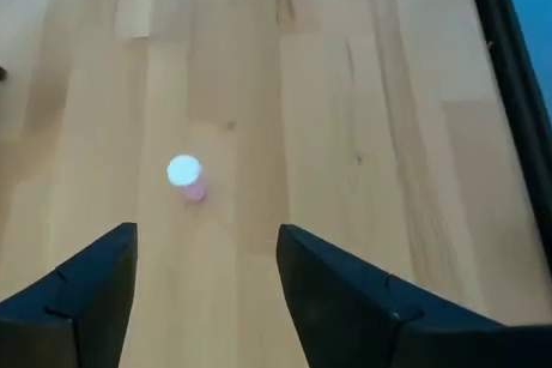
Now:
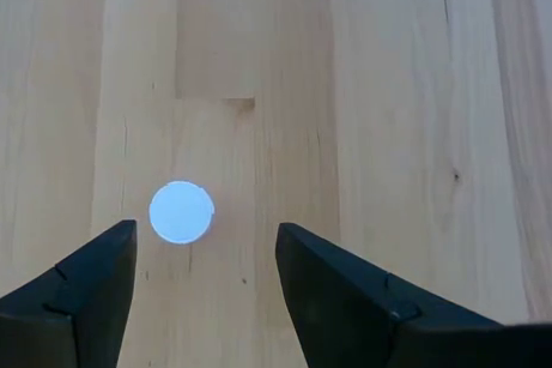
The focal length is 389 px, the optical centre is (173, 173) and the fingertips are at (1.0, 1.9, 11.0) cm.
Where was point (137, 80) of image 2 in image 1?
[165, 114]
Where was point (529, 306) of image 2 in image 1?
[413, 260]
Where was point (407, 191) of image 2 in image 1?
[329, 171]
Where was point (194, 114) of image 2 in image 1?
[199, 132]
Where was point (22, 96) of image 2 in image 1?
[98, 127]
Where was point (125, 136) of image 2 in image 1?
[158, 146]
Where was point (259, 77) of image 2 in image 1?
[238, 109]
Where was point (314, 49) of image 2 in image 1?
[270, 91]
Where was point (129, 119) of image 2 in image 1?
[161, 136]
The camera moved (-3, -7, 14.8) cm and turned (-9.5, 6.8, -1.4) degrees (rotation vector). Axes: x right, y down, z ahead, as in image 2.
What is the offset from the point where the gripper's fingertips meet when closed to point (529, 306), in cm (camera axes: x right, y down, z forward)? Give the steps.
Match in image 1: (413, 260)
Lens distortion: small
Corrected for the turn = (413, 260) rotated by (9.5, -6.8, 1.4) degrees = (348, 196)
Parallax in x = 348 - 529 = -181 px
Pixels from centre = 348 - 173 = 175 px
Depth = (focal length · move right - pixels from centre · move ahead) / parallax = (389 · (-3) - 175 · 14.8) / (-181) = (-1167 - 2590) / (-181) = -3757 / (-181) = 20.8 cm
Right of the camera ≈ 19.3 cm
Down from the camera ≈ 7.2 cm
From the fingertips = (right, down, depth) - fingertips = (19.3, 7.2, 20.8) - (1.0, 1.9, 11.0) = (18.3, 5.3, 9.8) cm
Would the fingertips close on that exact spot? no
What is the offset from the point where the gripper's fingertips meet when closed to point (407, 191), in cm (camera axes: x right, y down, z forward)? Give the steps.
Match in image 1: (329, 171)
Lens distortion: small
Corrected for the turn = (329, 171) rotated by (9.5, -6.8, 1.4) degrees = (280, 110)
Parallax in x = 280 - 407 = -127 px
Pixels from centre = 280 - 173 = 107 px
Depth = (focal length · move right - pixels from centre · move ahead) / parallax = (389 · (-3) - 107 · 14.8) / (-127) = (-1167 - 1583.6) / (-127) = -2750.6 / (-127) = 21.7 cm
Right of the camera = (x - centre x) · depth / focal length = (407 - 173) · 21.7 / 389 = 13.1 cm
Down from the camera = (y - centre y) · depth / focal length = (191 - 173) · 21.7 / 389 = 1.0 cm
From the fingertips = (right, down, depth) - fingertips = (13.1, 1.0, 21.7) - (1.0, 1.9, 11.0) = (12.1, -0.9, 10.7) cm
Would the fingertips close on that exact spot? no
